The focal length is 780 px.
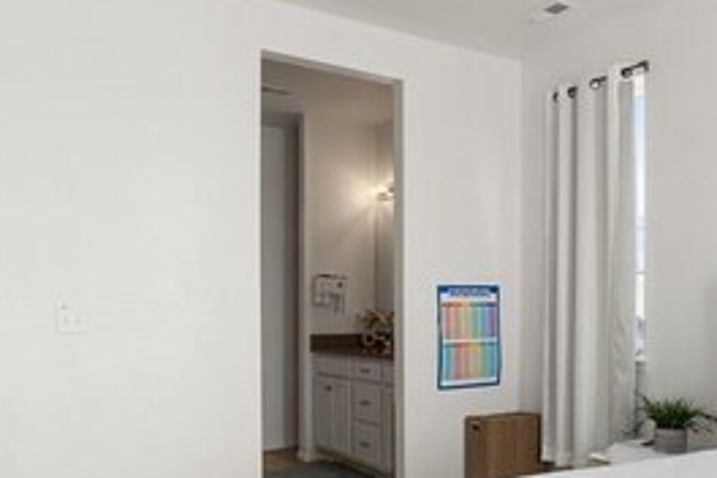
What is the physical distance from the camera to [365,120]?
639 cm

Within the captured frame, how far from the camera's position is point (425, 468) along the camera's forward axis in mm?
4195

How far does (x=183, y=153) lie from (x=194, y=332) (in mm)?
799

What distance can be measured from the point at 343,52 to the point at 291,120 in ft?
7.62

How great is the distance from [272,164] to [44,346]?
3.37 m

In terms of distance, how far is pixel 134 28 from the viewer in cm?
372

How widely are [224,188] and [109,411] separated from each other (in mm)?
1098

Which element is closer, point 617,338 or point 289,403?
point 617,338

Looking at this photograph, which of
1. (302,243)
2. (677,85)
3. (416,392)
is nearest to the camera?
(677,85)

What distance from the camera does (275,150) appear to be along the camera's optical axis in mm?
6642

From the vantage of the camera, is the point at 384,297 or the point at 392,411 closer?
the point at 392,411

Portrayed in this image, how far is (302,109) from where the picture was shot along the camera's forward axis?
607 cm

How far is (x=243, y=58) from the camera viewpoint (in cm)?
392

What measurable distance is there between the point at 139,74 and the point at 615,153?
86.0 inches

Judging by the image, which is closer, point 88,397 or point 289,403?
point 88,397

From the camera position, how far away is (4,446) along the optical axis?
3.35m

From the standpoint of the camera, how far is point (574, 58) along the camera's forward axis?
4.17m

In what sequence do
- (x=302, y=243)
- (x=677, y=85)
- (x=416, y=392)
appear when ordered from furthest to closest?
(x=302, y=243), (x=416, y=392), (x=677, y=85)

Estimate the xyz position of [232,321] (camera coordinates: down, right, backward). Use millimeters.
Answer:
(402, -552, -3816)

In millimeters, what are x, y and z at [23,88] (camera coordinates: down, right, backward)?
(-565, -1259, -3502)

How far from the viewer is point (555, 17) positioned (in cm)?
394

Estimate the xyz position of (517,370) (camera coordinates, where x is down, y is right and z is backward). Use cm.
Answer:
(79, 95, -449)

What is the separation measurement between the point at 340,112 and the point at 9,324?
325 centimetres
